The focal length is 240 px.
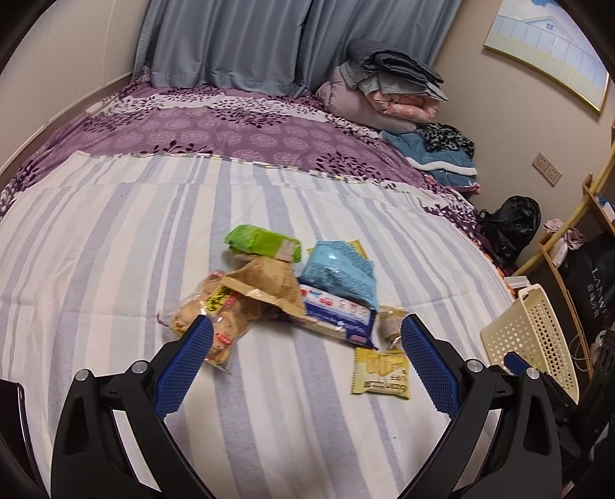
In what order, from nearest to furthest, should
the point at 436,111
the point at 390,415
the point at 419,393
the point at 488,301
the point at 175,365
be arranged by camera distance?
1. the point at 175,365
2. the point at 390,415
3. the point at 419,393
4. the point at 488,301
5. the point at 436,111

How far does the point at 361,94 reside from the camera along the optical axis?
1.057 metres

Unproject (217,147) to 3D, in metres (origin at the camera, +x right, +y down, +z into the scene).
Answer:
(-0.253, -0.304, 0.606)

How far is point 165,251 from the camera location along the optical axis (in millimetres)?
260

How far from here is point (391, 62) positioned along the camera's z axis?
84.9 centimetres

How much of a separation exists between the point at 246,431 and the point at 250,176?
0.518 meters

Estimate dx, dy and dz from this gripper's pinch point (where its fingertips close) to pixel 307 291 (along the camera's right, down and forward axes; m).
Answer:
(0.003, 0.009, 0.126)

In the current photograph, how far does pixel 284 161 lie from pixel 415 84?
96.0cm

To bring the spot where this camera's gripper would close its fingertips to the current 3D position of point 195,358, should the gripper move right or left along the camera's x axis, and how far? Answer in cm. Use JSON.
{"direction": "left", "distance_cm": 4.8}

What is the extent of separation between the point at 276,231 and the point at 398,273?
0.646ft

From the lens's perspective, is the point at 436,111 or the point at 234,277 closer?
the point at 234,277

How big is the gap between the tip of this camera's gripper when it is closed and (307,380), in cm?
11.9

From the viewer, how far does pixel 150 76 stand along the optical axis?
831 mm

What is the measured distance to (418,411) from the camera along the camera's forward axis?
0.664 ft

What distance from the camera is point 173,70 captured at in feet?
2.775

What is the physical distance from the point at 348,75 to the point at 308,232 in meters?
1.220

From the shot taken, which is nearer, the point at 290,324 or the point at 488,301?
the point at 290,324

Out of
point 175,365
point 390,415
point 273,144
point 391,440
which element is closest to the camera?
point 175,365

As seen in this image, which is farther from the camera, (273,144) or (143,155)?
(273,144)

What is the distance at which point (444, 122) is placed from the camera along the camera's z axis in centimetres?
120.4

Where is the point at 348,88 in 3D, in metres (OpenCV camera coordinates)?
(0.243, -0.905, 1.071)

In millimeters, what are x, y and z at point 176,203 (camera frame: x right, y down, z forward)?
(-203, -76, 329)

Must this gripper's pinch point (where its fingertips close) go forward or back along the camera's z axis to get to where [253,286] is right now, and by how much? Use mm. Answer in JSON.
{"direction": "forward", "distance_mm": 77}

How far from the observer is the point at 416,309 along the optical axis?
30.8 centimetres

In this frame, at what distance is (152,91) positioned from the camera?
2.713 ft

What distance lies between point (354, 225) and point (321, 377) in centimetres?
27.8

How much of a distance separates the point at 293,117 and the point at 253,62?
50.9 centimetres
